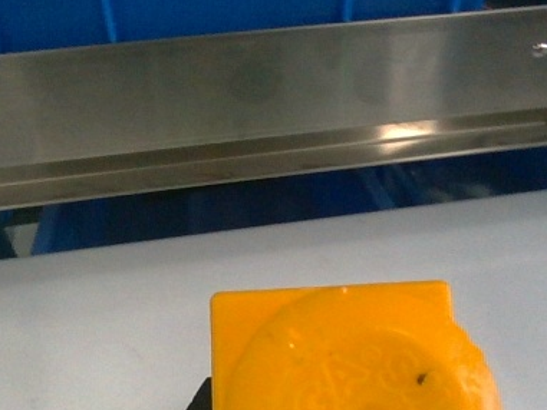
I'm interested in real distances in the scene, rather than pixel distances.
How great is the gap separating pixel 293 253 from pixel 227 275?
0.057 m

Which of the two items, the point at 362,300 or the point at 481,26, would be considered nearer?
the point at 362,300

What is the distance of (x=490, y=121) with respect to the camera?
1.392 feet

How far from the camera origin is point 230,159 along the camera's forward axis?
0.396 metres

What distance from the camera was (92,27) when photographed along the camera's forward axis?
0.323 metres

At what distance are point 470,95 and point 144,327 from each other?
0.892 feet

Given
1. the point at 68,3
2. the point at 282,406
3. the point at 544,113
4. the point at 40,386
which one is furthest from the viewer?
the point at 544,113

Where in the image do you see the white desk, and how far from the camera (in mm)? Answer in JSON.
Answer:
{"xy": [81, 346], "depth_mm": 391}

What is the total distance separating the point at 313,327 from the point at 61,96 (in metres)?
0.309

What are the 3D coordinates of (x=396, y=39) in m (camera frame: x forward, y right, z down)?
(0.357, 0.073, -0.097)

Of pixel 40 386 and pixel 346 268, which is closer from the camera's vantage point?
pixel 40 386

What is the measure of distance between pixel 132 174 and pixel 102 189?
23 millimetres

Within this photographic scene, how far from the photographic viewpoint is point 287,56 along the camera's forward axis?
348 millimetres

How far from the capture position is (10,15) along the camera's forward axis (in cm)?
31.4

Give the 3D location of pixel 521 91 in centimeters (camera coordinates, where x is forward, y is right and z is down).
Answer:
(39.9, 16.6, -7.5)

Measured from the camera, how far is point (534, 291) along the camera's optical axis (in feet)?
1.412

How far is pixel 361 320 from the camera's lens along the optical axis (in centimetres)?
6.7

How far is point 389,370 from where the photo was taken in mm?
64
